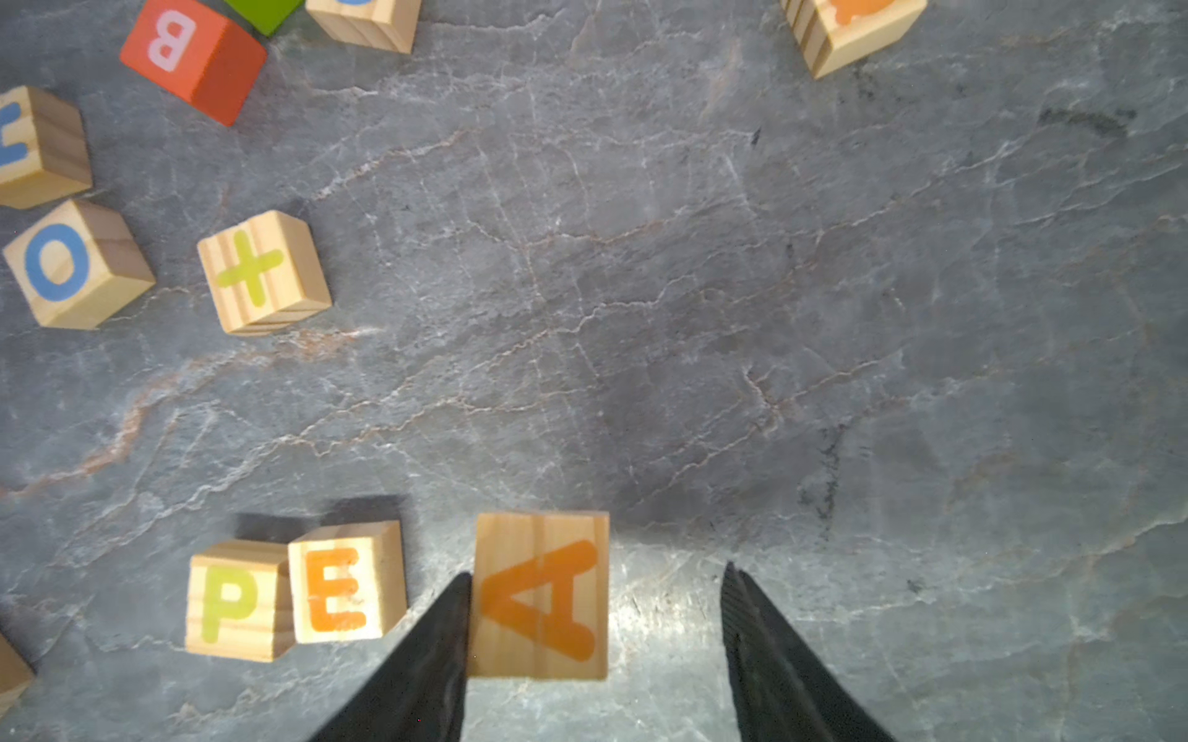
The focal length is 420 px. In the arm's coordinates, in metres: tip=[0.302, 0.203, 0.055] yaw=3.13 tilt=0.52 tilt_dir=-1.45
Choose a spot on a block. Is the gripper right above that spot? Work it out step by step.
Block: at (542, 554)
Where the gripper would land: (597, 600)
Offset right in the picture ≈ -0.010 m
Offset up in the picture ≈ 0.014 m
Picture right, in the arm's axes = (cos(yaw), sin(yaw)) = (cos(3.13), sin(3.13)) = (-1.000, 0.012)
Picture up, in the arm's axes = (-sin(yaw), cos(yaw)) = (-0.012, -1.000)
Move = offset right × picture right + offset up × picture up = -0.010 × (-1.000, 0.012) + 0.014 × (-0.012, -1.000) = (0.010, -0.014) m
Goal = tip + move = (0.302, 0.203) + (0.010, -0.014) = (0.312, 0.189) m
Length of the move = √(0.010² + (-0.014)²) = 0.017 m
Lined up (within 0.02 m)? 0.017 < 0.02, so yes
